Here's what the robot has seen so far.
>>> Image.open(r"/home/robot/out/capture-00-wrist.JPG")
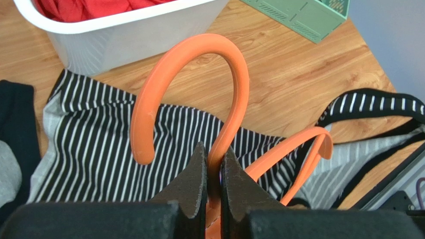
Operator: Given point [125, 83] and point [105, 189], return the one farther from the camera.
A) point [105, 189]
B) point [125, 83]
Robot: B)
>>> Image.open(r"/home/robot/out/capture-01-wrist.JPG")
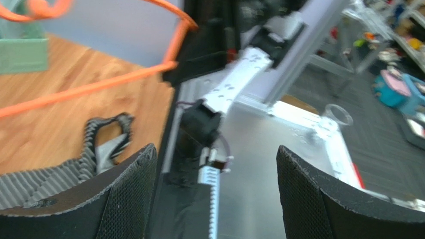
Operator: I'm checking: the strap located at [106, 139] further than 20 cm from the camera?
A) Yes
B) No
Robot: A)
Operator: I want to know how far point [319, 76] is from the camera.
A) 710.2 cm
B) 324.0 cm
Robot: B)
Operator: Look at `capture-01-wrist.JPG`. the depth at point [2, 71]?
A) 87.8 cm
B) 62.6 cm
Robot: B)
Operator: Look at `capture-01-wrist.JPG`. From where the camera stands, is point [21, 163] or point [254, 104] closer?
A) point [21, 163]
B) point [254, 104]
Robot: A)
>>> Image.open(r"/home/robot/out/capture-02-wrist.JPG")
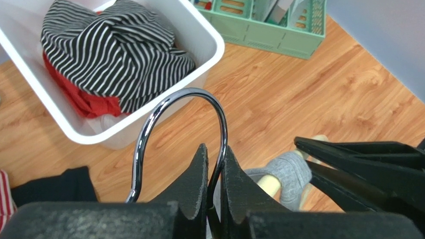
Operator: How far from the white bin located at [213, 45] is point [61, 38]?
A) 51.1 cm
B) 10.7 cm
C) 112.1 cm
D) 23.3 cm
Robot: D)
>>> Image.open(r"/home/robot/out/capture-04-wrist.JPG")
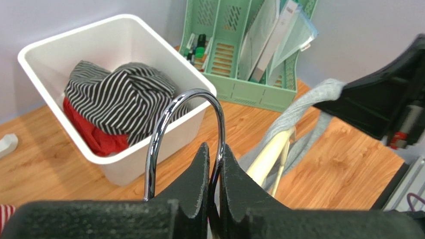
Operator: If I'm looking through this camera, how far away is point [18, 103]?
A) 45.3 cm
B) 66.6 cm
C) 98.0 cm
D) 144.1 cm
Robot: B)
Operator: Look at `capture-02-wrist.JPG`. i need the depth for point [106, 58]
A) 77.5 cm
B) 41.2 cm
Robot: B)
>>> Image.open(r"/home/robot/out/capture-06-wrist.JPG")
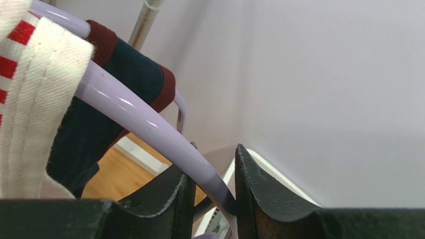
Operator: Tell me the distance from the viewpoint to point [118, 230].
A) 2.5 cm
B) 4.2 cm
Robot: B)
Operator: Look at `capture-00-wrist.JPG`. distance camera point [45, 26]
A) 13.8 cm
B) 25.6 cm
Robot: B)
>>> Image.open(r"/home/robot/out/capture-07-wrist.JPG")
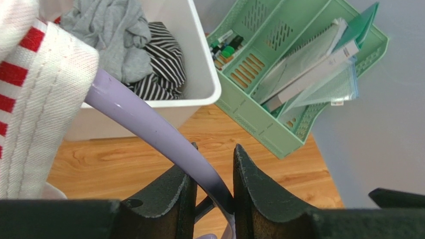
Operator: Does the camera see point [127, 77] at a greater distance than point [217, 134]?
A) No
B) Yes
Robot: A)
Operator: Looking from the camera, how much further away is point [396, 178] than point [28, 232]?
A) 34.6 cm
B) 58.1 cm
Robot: B)
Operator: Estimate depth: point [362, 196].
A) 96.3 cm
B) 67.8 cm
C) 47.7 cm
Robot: B)
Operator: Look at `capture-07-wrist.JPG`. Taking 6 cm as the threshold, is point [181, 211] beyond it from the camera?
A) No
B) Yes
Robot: B)
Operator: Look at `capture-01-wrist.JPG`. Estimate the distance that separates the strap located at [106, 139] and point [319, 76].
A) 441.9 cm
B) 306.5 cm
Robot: B)
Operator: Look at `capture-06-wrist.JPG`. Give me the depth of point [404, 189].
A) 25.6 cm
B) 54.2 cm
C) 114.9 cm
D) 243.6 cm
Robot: B)
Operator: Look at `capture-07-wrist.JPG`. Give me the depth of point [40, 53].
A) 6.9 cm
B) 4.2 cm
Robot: A)
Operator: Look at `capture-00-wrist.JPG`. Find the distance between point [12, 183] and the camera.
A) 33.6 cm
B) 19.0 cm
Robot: A)
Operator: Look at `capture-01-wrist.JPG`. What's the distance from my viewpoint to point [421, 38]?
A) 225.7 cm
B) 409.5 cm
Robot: B)
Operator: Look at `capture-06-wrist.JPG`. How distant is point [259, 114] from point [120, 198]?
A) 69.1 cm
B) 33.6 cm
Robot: B)
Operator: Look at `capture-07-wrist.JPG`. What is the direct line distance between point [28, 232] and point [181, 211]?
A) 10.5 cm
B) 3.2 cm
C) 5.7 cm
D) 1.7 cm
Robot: C)
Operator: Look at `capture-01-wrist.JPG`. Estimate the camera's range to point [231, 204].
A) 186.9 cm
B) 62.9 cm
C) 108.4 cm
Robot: B)
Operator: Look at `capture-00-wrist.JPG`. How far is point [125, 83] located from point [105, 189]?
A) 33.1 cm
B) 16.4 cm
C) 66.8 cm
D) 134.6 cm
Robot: B)
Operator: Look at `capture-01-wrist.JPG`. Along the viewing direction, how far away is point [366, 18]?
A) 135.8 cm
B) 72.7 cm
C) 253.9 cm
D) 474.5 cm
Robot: C)
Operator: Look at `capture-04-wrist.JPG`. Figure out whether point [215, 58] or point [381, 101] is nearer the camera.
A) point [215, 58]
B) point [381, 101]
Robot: B)
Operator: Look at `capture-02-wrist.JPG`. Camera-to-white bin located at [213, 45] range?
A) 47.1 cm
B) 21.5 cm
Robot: A)
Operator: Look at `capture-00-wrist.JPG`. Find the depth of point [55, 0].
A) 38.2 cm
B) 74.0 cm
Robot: A)
